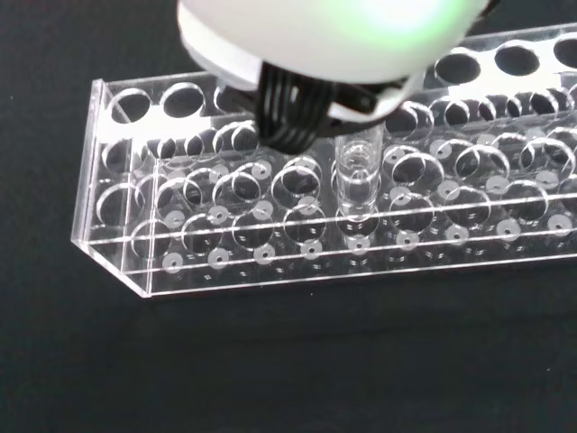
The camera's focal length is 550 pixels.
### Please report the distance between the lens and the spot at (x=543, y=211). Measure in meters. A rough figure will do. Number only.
0.27

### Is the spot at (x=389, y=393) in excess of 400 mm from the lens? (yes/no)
No

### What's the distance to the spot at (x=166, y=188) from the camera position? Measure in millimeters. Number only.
280

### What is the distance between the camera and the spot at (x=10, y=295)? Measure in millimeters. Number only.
291

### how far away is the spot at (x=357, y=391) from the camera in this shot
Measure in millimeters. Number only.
251

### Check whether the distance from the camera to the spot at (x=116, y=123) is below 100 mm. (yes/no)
No

